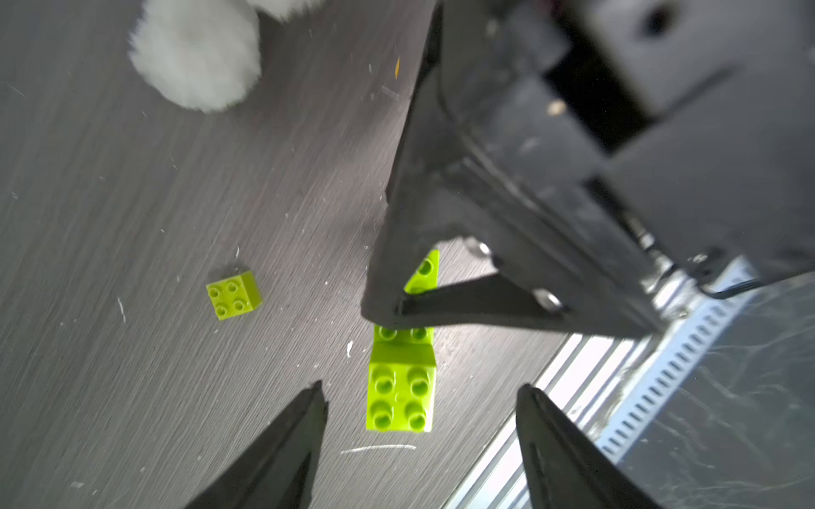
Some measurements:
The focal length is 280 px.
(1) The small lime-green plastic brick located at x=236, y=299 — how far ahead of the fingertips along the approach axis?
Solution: 14.0 cm along the approach axis.
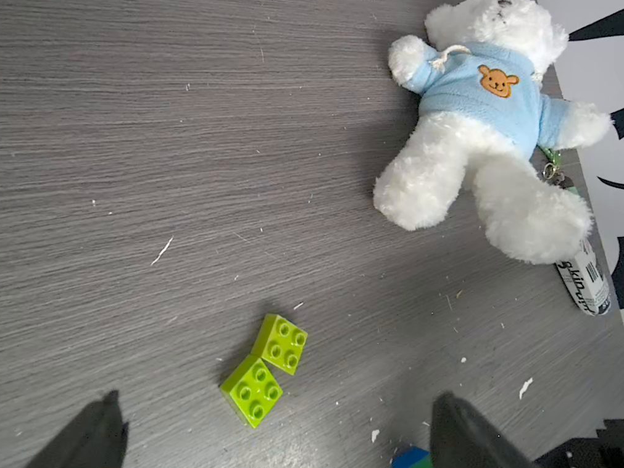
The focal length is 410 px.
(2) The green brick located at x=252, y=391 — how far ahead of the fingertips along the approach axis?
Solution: 13.9 cm along the approach axis.
